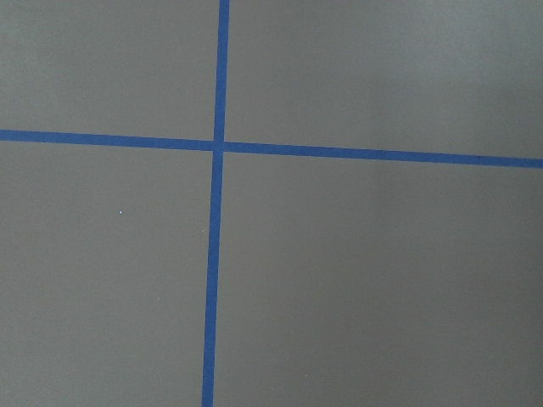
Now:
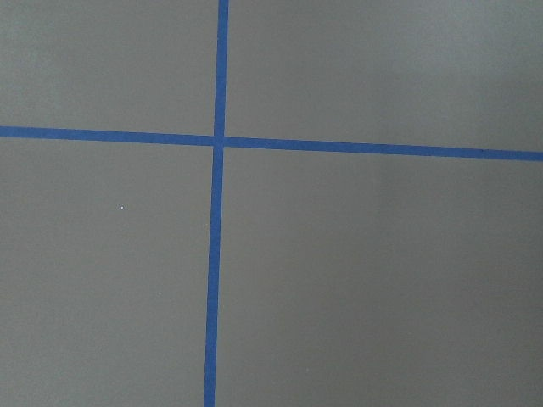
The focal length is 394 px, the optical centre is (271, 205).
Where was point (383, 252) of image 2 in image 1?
[382, 257]
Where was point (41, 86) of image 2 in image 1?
[41, 89]
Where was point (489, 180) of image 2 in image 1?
[487, 186]
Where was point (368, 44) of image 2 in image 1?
[367, 51]
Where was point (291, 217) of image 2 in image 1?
[290, 222]
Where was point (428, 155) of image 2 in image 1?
[427, 161]
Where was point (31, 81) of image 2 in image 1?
[30, 85]
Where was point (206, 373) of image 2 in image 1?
[204, 379]
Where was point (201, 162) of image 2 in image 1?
[201, 167]
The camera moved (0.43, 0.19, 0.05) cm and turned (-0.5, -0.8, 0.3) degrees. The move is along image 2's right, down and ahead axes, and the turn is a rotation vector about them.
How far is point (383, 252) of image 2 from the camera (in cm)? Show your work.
In image 1: (382, 257)
Lens distortion: small
Without the rotation = (382, 257) rotated by (0.5, 0.8, -0.3) degrees = (388, 253)
Shift in x = 388 - 383 = 5 px, too small to triangulate
Estimated depth: about 38.0 cm
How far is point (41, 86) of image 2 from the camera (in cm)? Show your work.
In image 1: (41, 89)
Lens distortion: small
Without the rotation = (41, 89) rotated by (0.5, 0.8, -0.3) degrees = (47, 87)
Shift in x = 47 - 41 = 6 px, too small to triangulate
Estimated depth: about 36.7 cm
